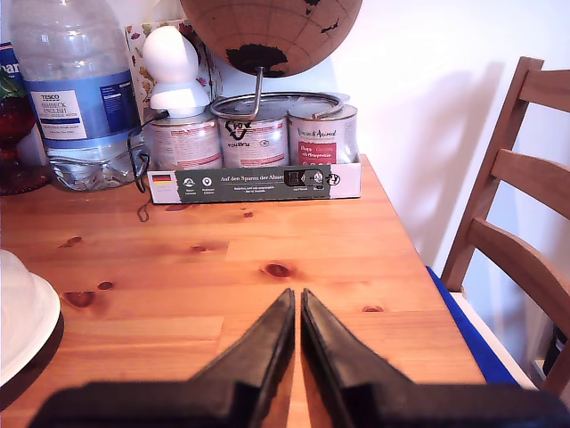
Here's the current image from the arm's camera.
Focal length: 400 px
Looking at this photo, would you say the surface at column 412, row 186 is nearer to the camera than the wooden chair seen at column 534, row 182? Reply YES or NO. NO
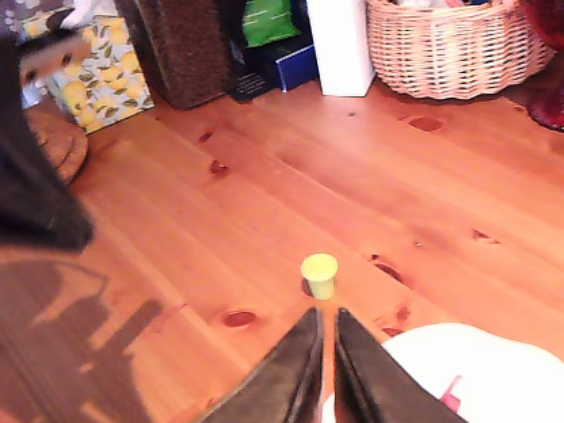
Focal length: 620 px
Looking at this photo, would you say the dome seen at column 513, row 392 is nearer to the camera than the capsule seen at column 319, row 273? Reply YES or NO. YES
